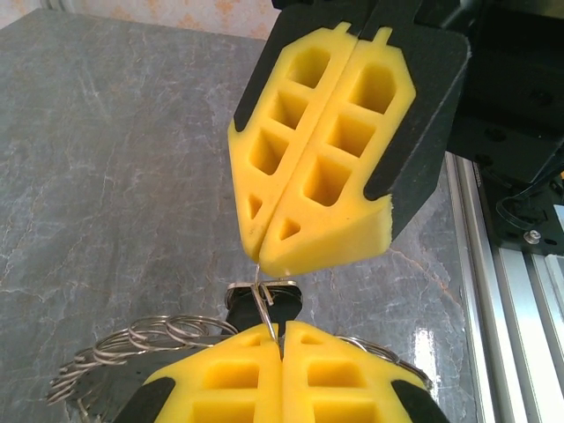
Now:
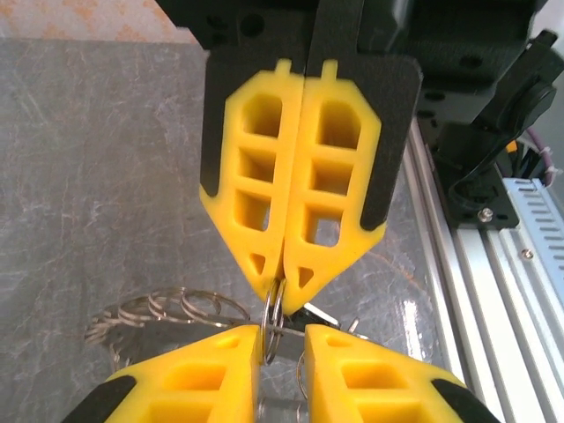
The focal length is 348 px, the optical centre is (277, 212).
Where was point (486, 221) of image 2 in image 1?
[533, 243]
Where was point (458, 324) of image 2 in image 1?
[491, 344]
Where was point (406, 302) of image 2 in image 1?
[438, 312]
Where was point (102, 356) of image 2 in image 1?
[124, 314]
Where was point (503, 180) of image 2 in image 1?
[554, 206]
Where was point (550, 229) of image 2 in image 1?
out of view
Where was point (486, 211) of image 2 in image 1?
[533, 233]
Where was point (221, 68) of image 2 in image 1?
moved
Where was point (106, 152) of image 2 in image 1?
[154, 125]
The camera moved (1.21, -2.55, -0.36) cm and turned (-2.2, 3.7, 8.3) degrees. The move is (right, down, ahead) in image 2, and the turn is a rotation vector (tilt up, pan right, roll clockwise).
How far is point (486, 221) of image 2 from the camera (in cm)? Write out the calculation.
Match in image 1: (533, 243)
Lens distortion: small
Without the rotation = (533, 243) rotated by (2.2, -3.7, -8.3) degrees = (501, 195)
Parallax in y = 195 − 221 = -26 px
Pixels from centre = 195 − 212 = -17 px
Depth = (focal length × move down − pixels from centre × move ahead) ÷ parallax = (348 × (-2.55) − (-17) × (-0.36)) ÷ (-26) = (-887.4 − 6.12) ÷ (-26) = -893.52 ÷ (-26) = 34.4 cm
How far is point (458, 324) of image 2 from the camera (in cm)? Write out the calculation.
Match in image 1: (491, 344)
Lens distortion: small
Without the rotation = (491, 344) rotated by (2.2, -3.7, -8.3) degrees = (474, 295)
Parallax in y = 295 − 324 = -29 px
Pixels from centre = 295 − 212 = 83 px
Depth = (focal length × move down − pixels from centre × move ahead) ÷ parallax = (348 × (-2.55) − 83 × (-0.36)) ÷ (-29) = (-887.4 − (-29.88)) ÷ (-29) = -857.52 ÷ (-29) = 29.6 cm
